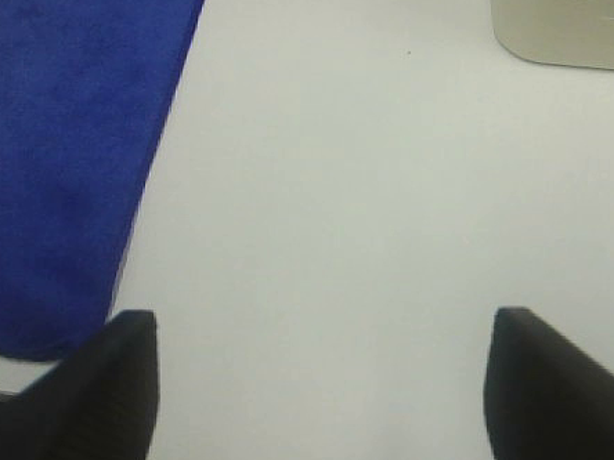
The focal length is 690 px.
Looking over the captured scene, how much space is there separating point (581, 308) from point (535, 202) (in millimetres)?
61

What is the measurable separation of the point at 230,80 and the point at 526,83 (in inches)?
6.92

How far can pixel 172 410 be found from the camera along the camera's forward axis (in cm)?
32.3

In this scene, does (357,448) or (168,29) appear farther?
(168,29)

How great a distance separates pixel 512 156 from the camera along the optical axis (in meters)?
0.380

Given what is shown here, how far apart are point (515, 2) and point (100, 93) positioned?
0.246 meters

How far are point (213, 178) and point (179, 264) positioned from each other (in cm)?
5.2

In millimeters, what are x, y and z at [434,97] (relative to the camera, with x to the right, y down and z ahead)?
(75, -78, 400)

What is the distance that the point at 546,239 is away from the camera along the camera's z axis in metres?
0.356

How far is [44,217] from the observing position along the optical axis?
371 millimetres

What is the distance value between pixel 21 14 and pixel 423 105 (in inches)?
10.37

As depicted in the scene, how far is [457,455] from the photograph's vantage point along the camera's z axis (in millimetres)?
309

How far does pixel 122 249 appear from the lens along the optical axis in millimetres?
361

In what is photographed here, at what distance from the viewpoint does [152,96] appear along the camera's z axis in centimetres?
40.6

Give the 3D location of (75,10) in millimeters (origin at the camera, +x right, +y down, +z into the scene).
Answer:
(-150, -142, 444)

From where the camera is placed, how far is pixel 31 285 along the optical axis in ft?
1.160

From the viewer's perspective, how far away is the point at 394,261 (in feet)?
1.154

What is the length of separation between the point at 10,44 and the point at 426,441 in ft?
1.102

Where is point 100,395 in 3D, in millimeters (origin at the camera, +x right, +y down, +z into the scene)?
(-27, 22, 94)
